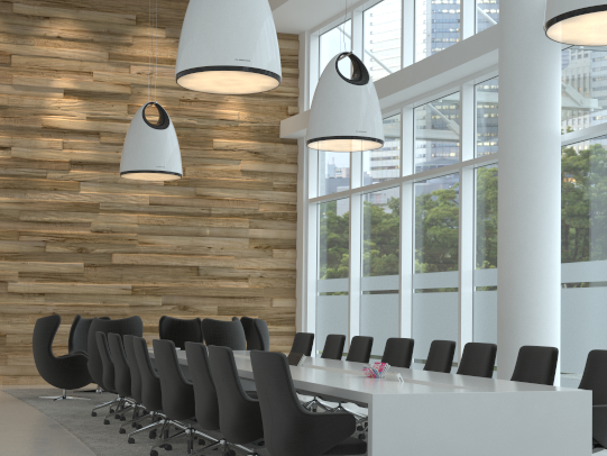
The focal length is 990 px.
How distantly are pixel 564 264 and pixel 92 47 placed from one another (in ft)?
29.8

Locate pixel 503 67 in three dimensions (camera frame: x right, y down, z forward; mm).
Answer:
(2142, -1711, 10935)

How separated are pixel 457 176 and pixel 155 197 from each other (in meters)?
5.60

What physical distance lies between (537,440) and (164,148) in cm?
858

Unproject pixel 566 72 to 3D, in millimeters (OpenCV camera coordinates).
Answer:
(2938, -1734, 11432)

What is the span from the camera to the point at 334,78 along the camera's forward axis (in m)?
11.0

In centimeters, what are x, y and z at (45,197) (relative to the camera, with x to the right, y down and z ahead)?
(-423, -50, 1618)

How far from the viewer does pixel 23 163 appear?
1610cm

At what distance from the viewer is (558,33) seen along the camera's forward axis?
6.82m

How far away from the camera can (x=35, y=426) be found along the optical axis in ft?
33.2

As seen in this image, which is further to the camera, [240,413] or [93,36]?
[93,36]

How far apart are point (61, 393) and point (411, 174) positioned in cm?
591

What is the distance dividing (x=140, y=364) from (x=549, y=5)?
456 cm

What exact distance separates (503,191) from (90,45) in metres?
8.58

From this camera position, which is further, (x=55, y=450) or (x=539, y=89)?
(x=539, y=89)

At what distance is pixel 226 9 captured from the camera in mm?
7935

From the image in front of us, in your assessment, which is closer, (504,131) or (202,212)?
(504,131)

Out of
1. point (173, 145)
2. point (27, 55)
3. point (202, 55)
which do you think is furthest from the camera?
point (27, 55)

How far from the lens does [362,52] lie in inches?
638

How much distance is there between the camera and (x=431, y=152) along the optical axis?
1416 centimetres

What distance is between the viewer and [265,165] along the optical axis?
57.3 ft

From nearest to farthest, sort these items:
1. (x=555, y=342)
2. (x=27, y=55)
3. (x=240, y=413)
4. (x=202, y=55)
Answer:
(x=240, y=413) < (x=202, y=55) < (x=555, y=342) < (x=27, y=55)

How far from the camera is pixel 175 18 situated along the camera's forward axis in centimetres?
1715
